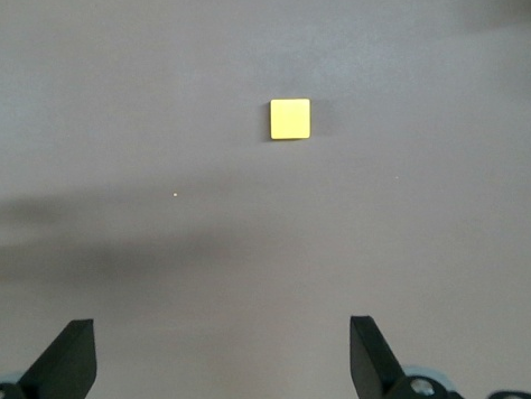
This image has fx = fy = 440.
What is the depth gap between the gripper fingertips and the yellow cube @ 289,112, along the approach direction only?
Options: 40 cm | 22 cm | 73 cm
40 cm
To get the tool pointing straight at the yellow cube @ 289,112, which way do I go and by how much?
Options: 6 cm right / 8 cm down | 6 cm left / 8 cm down | 6 cm left / 8 cm up | 6 cm right / 8 cm up
6 cm right / 8 cm up
